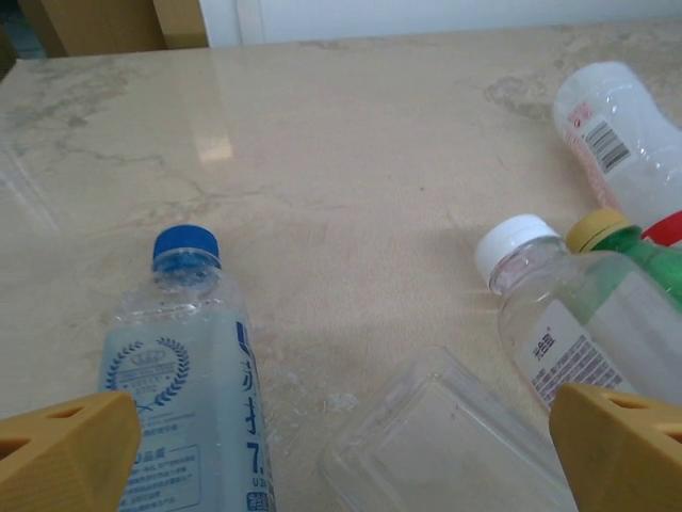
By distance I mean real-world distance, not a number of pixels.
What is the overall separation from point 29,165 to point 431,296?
0.309 m

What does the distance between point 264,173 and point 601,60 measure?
376 mm

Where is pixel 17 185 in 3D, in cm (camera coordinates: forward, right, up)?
(29.6, -23.0, 4.9)

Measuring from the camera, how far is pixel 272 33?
1.555 ft

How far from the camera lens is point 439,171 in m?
0.305

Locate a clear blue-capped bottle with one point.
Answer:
[187, 352]

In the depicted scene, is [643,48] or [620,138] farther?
[643,48]

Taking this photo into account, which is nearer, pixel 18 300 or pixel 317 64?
pixel 18 300

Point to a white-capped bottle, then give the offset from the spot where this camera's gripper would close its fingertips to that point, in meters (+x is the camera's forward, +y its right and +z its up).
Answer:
(544, 309), offset (0.076, 0.084, 0.011)

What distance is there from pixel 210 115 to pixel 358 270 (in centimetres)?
20.8

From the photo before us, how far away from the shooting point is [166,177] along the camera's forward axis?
30.1cm

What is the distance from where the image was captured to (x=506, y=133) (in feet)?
1.106

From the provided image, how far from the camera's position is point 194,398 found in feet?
0.455

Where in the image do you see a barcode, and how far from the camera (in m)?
(604,145), 0.263 m

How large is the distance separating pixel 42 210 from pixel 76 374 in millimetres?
138

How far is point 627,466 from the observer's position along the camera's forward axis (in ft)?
0.226

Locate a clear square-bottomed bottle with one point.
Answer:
(458, 448)

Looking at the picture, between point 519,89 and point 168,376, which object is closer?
point 168,376

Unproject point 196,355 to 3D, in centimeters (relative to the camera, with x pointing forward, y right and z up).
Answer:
(14.9, -5.0, -3.7)

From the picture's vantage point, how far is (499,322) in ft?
0.659

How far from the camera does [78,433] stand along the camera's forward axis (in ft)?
0.247

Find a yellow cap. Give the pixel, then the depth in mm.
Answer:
(598,228), 210 mm
